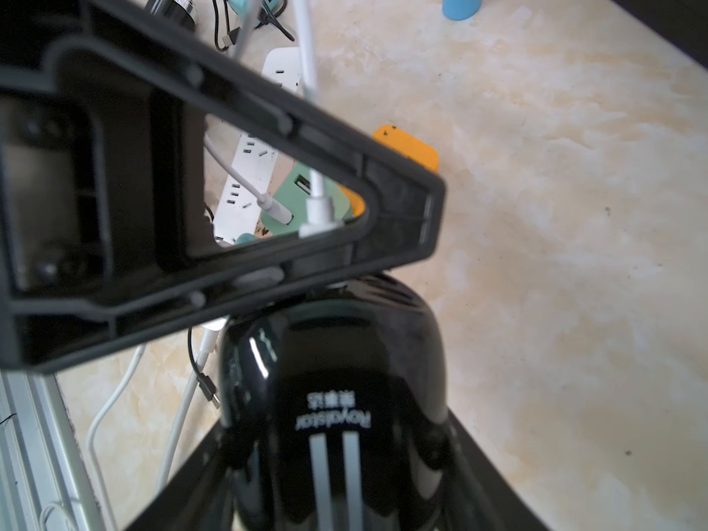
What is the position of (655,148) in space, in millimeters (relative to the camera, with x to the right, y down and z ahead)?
(180, -66, 189)

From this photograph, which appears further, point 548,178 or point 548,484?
point 548,178

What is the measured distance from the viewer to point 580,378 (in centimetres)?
17.5

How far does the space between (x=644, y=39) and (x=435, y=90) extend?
13.0 cm

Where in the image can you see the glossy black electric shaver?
(322, 358)

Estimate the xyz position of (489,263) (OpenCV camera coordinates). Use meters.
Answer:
(0.087, -0.002, 0.198)

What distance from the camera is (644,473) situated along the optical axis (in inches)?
6.38

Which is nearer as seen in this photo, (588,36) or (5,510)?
(588,36)

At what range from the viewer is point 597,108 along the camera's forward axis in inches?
7.93

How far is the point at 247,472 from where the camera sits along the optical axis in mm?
63

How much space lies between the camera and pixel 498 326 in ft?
0.622

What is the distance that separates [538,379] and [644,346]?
0.180ft

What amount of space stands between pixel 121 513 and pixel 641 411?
0.353 meters

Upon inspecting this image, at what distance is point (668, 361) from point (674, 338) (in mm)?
12

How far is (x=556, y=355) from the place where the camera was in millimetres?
180

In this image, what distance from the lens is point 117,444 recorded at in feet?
0.782

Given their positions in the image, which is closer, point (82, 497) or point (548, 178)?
point (548, 178)

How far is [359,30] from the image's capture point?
26.2 cm
